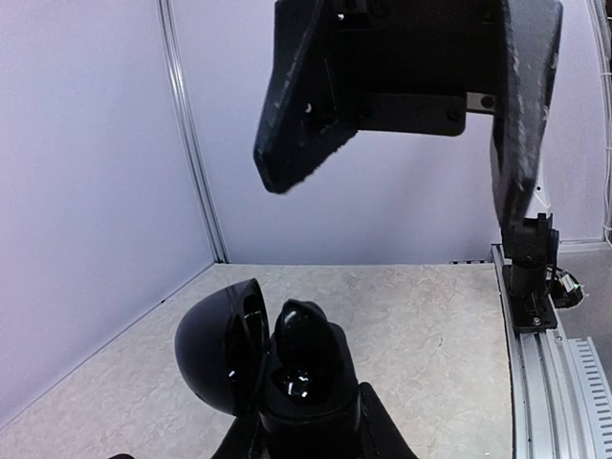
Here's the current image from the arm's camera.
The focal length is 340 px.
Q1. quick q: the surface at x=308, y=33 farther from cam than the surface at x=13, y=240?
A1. nope

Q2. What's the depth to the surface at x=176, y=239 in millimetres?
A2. 847mm

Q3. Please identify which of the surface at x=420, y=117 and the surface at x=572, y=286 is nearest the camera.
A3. the surface at x=420, y=117

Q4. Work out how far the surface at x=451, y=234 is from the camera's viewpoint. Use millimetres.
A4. 710mm

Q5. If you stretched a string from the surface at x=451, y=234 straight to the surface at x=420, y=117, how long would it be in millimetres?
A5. 644mm

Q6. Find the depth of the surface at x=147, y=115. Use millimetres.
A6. 758mm

